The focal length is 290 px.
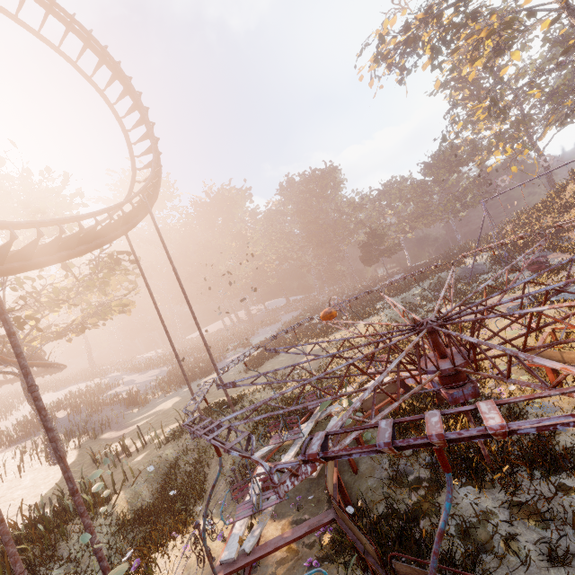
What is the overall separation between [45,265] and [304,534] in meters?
10.7

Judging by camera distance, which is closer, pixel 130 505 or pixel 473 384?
pixel 473 384

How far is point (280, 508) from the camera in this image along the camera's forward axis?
8359 mm

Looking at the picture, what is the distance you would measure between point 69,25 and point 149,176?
8.40 meters

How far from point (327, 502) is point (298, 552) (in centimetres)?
143

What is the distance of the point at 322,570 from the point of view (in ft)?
12.6

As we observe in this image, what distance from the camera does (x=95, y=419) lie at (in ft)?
79.6

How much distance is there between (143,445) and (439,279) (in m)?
28.4

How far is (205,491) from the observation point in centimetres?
1052

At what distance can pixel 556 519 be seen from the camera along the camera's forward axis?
193 inches

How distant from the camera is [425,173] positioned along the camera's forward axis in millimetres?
54250

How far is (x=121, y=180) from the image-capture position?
200 ft

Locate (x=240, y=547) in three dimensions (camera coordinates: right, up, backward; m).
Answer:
(-0.97, -5.33, -5.89)

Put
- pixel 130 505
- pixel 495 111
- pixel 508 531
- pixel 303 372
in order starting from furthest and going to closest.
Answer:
1. pixel 495 111
2. pixel 303 372
3. pixel 130 505
4. pixel 508 531

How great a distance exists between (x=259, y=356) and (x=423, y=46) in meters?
31.1

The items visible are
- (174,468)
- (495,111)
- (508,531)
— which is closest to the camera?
(508,531)

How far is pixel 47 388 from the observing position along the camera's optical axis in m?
40.6

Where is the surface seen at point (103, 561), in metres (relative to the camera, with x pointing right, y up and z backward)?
(-4.27, -6.38, -6.68)

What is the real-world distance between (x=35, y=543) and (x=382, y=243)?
47221mm

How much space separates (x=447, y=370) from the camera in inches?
219

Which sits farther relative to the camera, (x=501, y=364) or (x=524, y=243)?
(x=524, y=243)

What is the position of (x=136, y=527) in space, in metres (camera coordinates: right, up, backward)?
(-5.00, -7.93, -9.49)

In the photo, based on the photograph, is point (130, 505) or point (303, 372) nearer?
point (130, 505)
